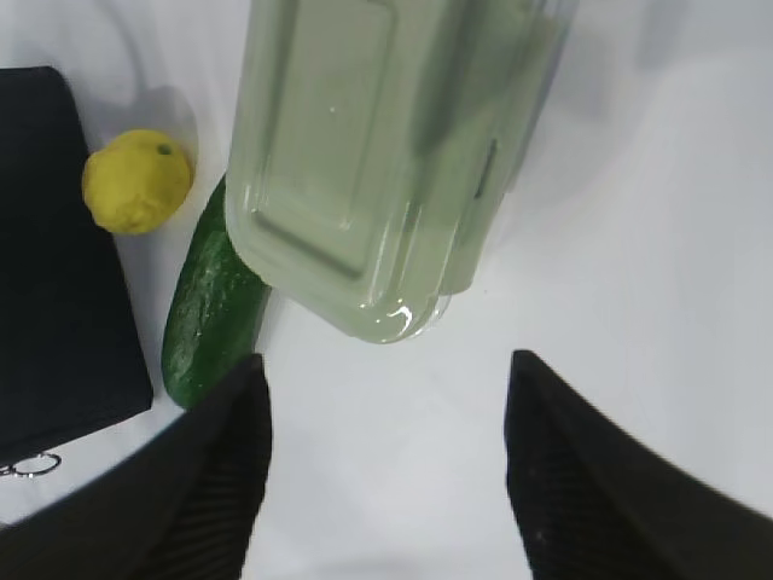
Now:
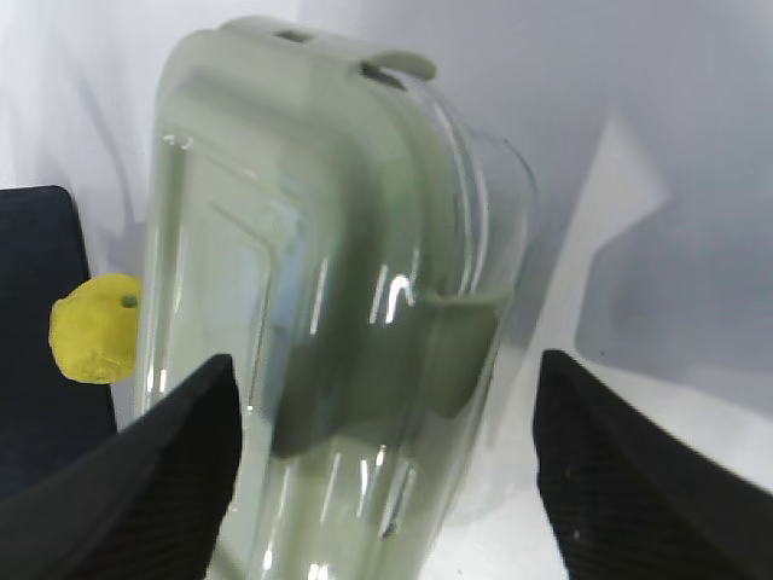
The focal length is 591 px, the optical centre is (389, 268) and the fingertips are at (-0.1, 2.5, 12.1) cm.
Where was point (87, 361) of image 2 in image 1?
[128, 204]
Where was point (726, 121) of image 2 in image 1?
out of view
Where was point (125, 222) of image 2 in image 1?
[135, 91]
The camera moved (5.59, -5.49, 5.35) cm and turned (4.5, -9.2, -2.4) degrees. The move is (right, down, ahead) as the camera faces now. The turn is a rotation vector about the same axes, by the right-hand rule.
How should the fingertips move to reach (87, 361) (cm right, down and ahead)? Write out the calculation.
In image 1: (128, 204)
Lens distortion: small
Without the rotation = (128, 204) rotated by (-4.5, 9.2, 2.4) degrees = (238, 245)
Parallax in x = 238 − 87 = 151 px
Pixels from centre = 238 − 389 = -151 px
Depth = (focal length × move right − pixels from centre × move ahead) ÷ parallax = (591 × 5.59 − (-151) × 5.35) ÷ 151 = (3303.69 − (-807.85)) ÷ 151 = 4111.54 ÷ 151 = 27.2 cm
Right of the camera ≈ -13.7 cm
Down from the camera ≈ 4.3 cm
From the fingertips = (right, down, depth) − fingertips = (-13.7, 4.3, 27.2) − (-0.1, 2.5, 12.1) = (-13.6, 1.8, 15.1) cm
Is that point where the fingertips would close? no
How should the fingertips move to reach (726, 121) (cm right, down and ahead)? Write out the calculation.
In image 1: out of view, so can't triangulate
Depth by eye ≈ 11.0 cm
Right of the camera = (x − centre x) × depth ÷ focal length = (726 − 389) × 11.0 ÷ 591 = 6.3 cm
Down from the camera = (y − centre y) × depth ÷ focal length = (121 − 268) × 11.0 ÷ 591 = -2.7 cm
From the fingertips = (right, down, depth) − fingertips = (6.3, -2.7, 11.0) − (-0.1, 2.5, 12.1) = (6.4, -5.2, -1.1) cm
Is that point where the fingertips would close? no
